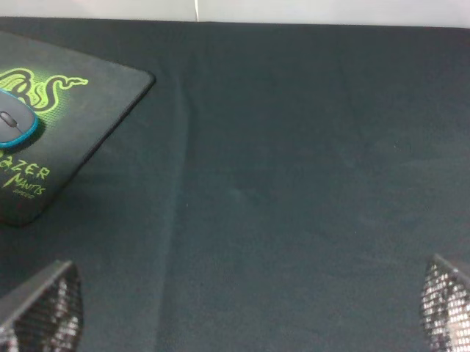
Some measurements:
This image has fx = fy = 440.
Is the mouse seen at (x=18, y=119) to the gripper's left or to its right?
left

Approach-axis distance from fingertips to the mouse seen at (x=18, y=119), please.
around 0.368 m

